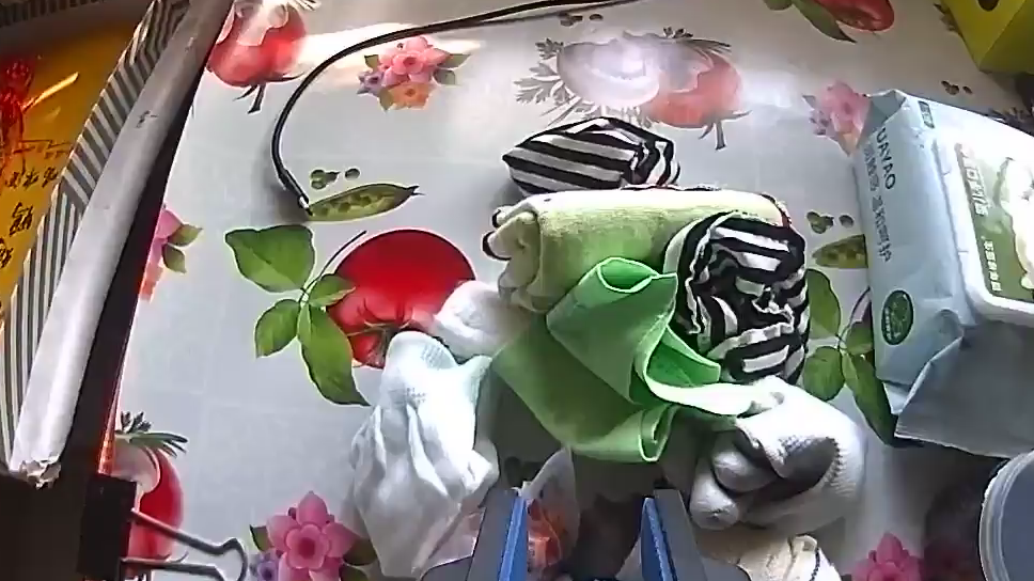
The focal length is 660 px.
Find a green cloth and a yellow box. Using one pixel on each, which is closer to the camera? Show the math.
Green cloth: pixel (602, 366), depth ≈ 22.5 cm
Yellow box: pixel (1018, 15), depth ≈ 31.5 cm
Depths: 22.5 < 31.5
Closer: green cloth
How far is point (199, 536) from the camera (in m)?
0.243
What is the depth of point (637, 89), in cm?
33.1
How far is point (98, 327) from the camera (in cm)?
29.5
